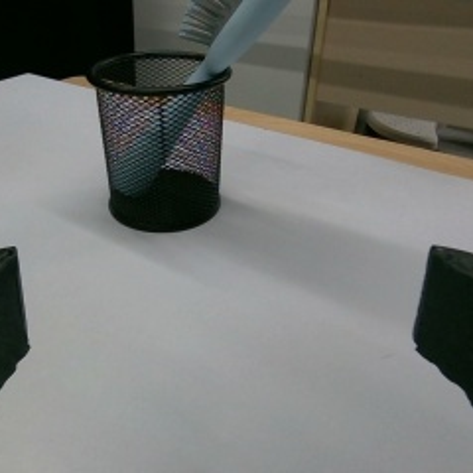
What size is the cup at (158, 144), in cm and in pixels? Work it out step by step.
Physical size ≈ 12.6 cm
Opposite edges: (158, 52), (158, 231)
Apparent size = 231 − 52 = 179 px
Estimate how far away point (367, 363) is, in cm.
19.8
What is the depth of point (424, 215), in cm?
30.0
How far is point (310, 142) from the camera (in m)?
0.410
